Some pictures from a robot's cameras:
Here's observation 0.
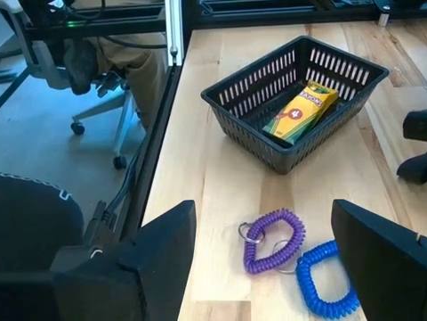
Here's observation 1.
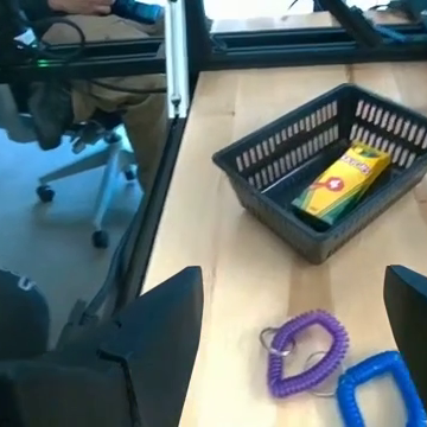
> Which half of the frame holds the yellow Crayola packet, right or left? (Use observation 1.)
right
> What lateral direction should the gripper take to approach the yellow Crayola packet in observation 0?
right
